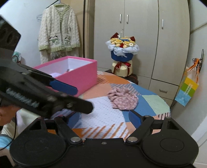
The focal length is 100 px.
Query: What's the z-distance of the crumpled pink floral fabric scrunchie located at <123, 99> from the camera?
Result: approximately 29.7 centimetres
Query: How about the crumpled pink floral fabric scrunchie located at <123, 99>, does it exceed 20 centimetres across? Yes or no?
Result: no
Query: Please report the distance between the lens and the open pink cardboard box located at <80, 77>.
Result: approximately 33.6 centimetres
